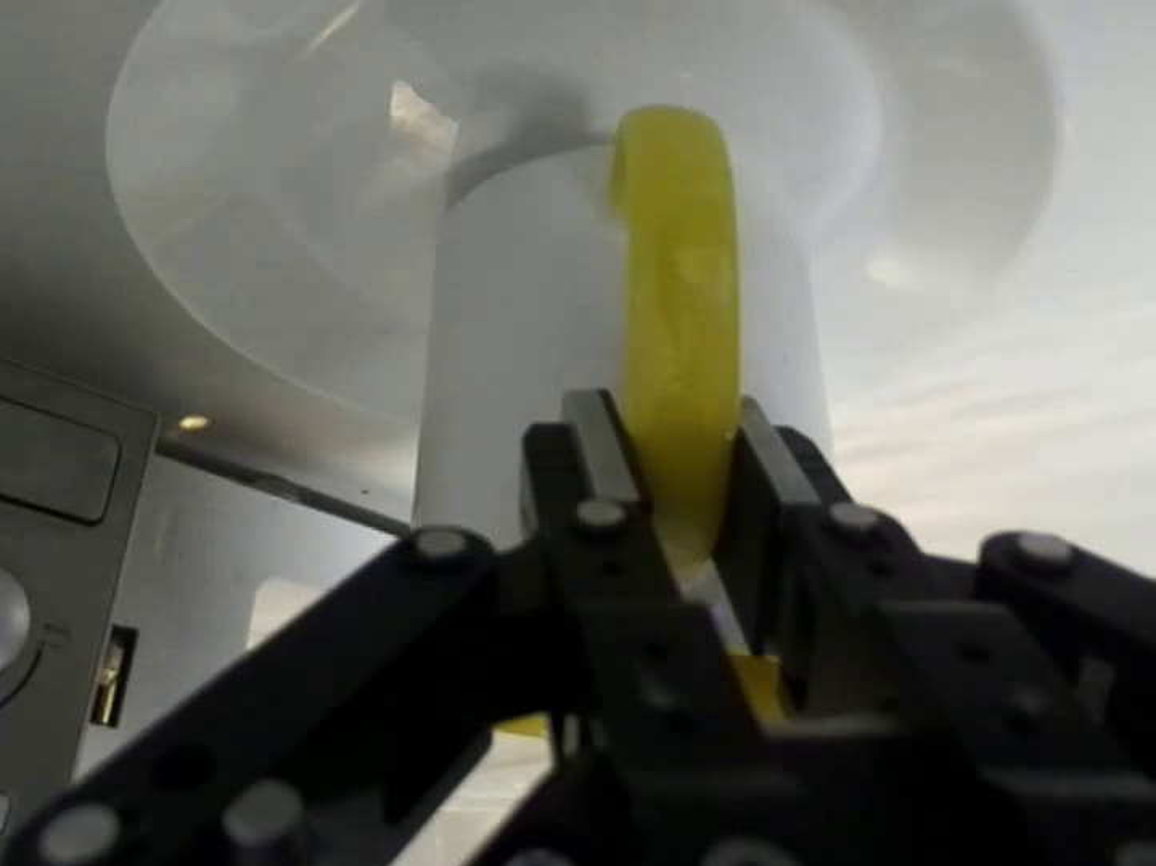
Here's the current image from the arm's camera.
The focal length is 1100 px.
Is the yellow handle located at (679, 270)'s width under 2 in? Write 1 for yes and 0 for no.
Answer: 1
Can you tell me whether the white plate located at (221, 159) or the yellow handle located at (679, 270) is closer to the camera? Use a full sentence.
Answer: Comparing the white plate located at (221, 159) and the yellow handle located at (679, 270), the smaller distance from the camera belongs to the yellow handle.
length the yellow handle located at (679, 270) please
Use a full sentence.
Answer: The object referred to as the yellow handle located at (679, 270) is roughly 2.9 in long.
